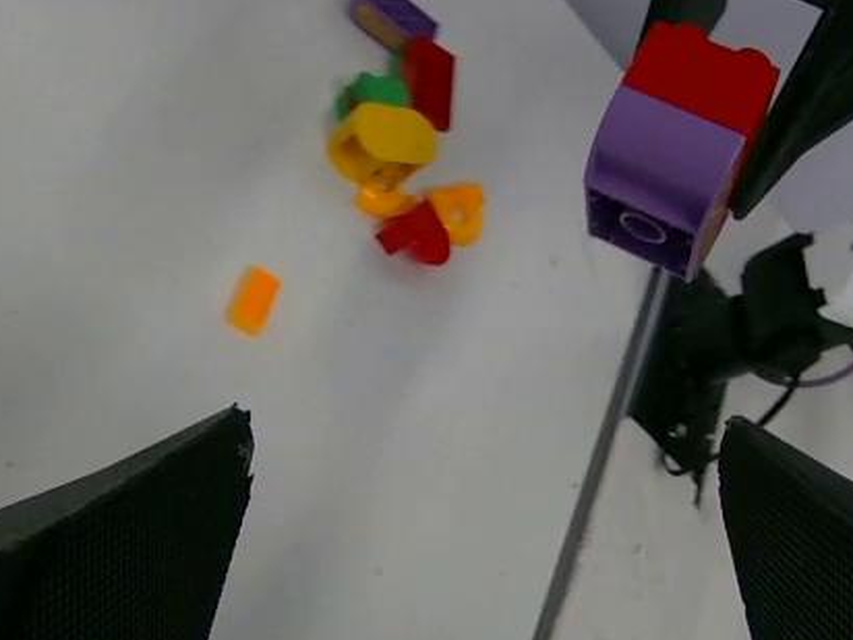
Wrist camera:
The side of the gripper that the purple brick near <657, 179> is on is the right.
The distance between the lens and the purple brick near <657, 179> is 7.2 inches.
